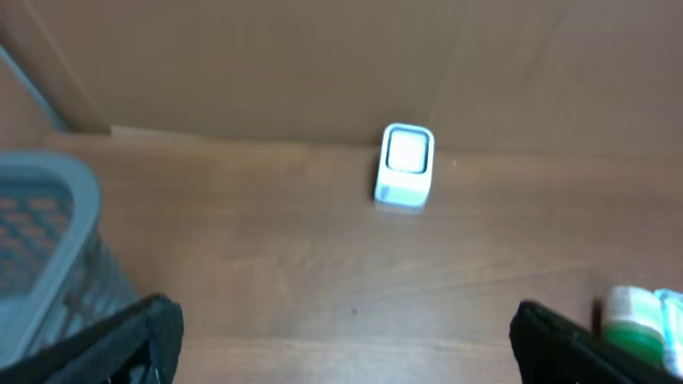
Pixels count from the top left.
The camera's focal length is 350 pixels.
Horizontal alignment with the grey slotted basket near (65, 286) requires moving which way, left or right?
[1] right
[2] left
[2]

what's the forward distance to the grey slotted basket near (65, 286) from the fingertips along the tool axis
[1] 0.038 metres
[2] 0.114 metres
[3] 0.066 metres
[2]

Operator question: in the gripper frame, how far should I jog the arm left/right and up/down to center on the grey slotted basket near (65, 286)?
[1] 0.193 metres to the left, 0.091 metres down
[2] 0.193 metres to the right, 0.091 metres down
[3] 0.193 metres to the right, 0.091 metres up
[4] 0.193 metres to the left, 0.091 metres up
[1]

